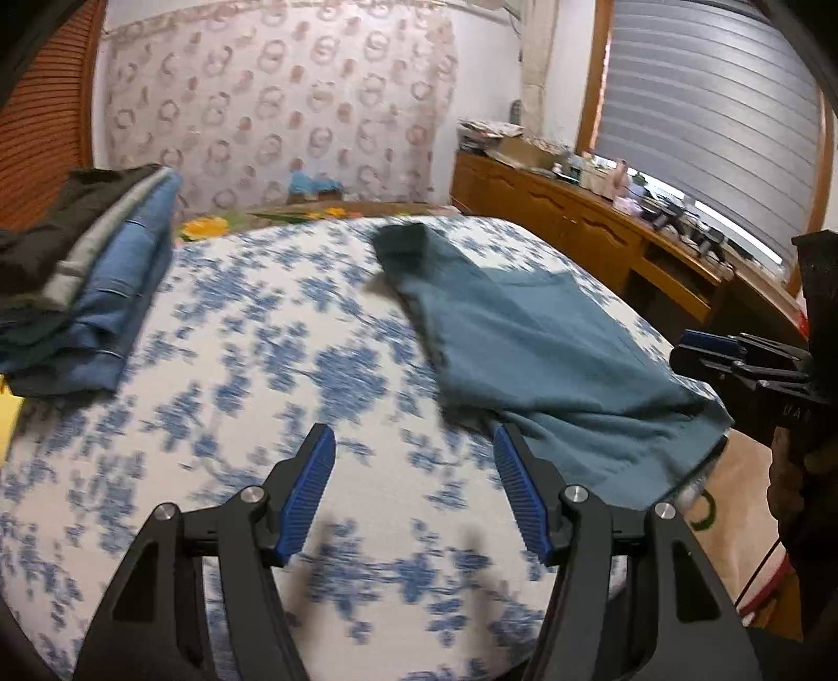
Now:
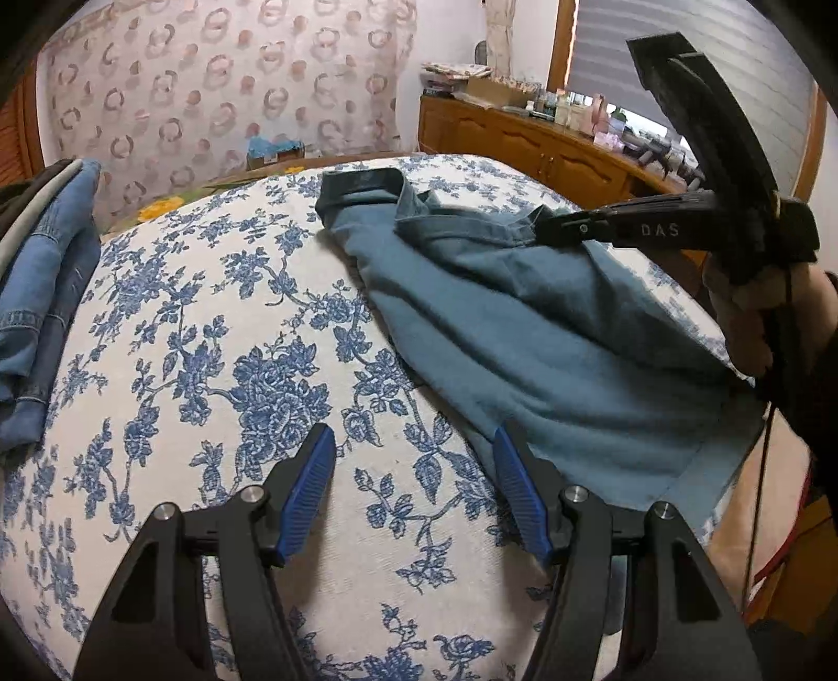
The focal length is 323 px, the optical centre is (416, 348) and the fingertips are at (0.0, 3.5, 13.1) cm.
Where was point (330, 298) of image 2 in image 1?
[387, 322]
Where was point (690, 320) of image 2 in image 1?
[665, 363]
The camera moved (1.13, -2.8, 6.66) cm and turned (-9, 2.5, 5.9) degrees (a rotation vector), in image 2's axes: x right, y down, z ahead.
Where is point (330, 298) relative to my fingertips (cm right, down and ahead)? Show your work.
Same point in image 1: (387, 322)
Lens distortion: small
Corrected for the turn = (387, 322) rotated by (9, -2.5, -5.9) degrees = (367, 274)
Parallax in x = 367 − 330 = 37 px
Pixels from centre = 367 − 416 = -49 px
Depth = (focal length × move right − pixels from centre × move ahead) / parallax = (323 × 1.13 − (-49) × 6.66) / 37 = (364.99 − (-326.34)) / 37 = 691.33 / 37 = 18.7 cm
Right of the camera = (x − centre x) × depth / focal length = (330 − 416) × 18.7 / 323 = -5.0 cm
Down from the camera = (y − centre y) × depth / focal length = (298 − 348) × 18.7 / 323 = -2.9 cm
Offset = (right, down, depth) − fingertips = (-5.0, -2.9, 18.7) − (0.0, 3.5, 13.1) = (-5.0, -6.4, 5.6) cm
Would the fingertips close on that exact spot? no
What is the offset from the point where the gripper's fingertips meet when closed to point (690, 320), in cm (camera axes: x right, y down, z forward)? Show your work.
Same point in image 1: (665, 363)
Lens distortion: too large to triangulate
Depth ≈ 20.5 cm
Right of the camera ≈ 24.0 cm
Down from the camera ≈ -2.4 cm
Offset = (right, down, depth) − fingertips = (24.0, -2.4, 20.5) − (0.0, 3.5, 13.1) = (24.0, -5.9, 7.4) cm
Would the fingertips close on that exact spot? no
